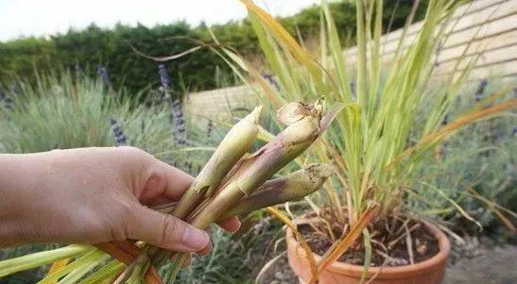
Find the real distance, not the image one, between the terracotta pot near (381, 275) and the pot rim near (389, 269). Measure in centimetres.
1.9 cm
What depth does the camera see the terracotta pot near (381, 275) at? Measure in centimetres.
130.2 cm
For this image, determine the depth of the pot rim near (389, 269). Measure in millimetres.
1301 mm
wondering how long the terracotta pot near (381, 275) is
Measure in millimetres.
292 mm
